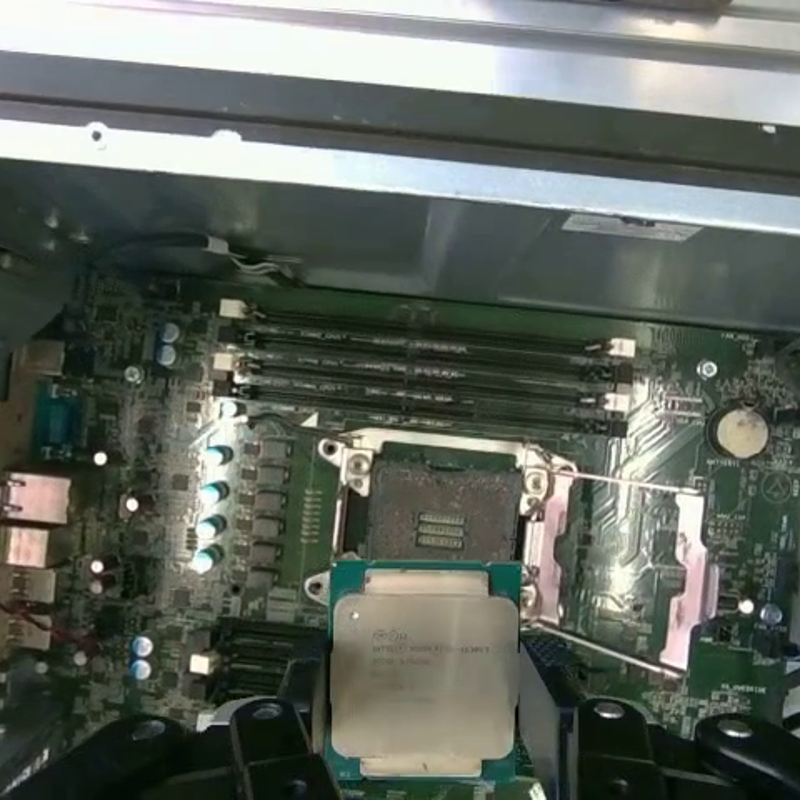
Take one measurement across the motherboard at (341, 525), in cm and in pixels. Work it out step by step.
True span: about 28.5 cm
Edge pixels: (69, 504), (794, 561)
Apparent span = sqrt((794 - 69)^2 + (561 - 504)^2) = 727 px
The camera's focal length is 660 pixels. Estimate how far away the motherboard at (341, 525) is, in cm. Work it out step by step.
Distance = focal length * true span / apparent span = 660 * 28.5 / 727 = 25.9 cm
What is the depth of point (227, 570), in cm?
26.7
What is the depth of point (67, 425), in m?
0.26
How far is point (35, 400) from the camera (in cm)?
25.6
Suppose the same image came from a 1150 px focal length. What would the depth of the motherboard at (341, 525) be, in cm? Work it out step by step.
Distance = focal length * true span / apparent span = 1150 * 28.5 / 727 = 45.1 cm
